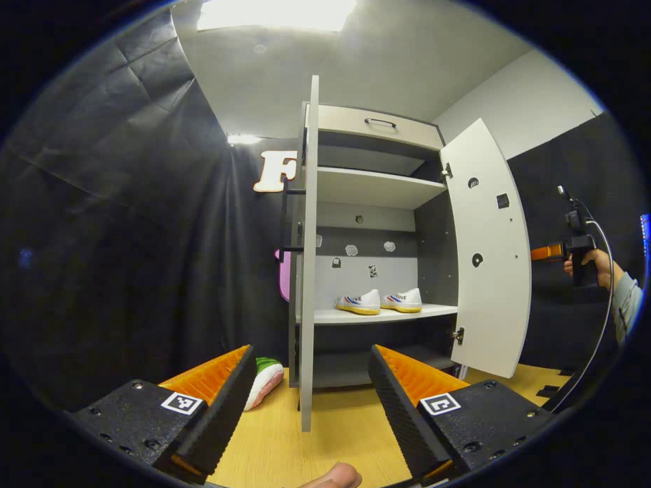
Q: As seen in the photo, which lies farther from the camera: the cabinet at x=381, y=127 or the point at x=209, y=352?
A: point at x=209, y=352
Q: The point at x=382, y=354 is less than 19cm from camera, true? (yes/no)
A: yes
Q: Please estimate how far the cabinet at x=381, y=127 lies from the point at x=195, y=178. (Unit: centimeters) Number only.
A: 74.3
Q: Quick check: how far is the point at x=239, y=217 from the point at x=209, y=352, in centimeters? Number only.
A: 74.2
